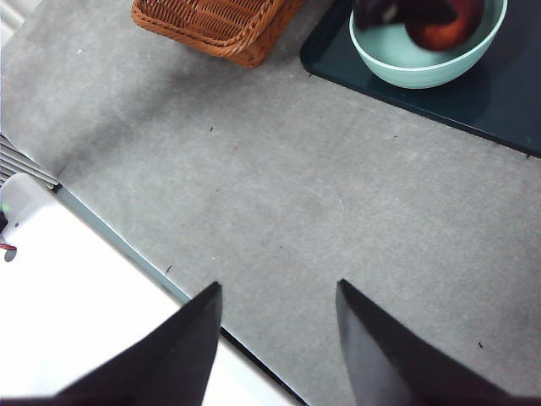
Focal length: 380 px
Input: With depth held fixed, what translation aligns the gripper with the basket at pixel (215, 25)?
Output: Jog 7.4 cm left and 10.3 cm up.
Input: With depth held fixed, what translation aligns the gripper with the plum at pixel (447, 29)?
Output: Jog 13.6 cm right and 9.0 cm up.
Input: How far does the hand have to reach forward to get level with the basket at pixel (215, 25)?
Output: 40.7 cm more.
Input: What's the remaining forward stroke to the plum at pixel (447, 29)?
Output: Approximately 23.3 cm.
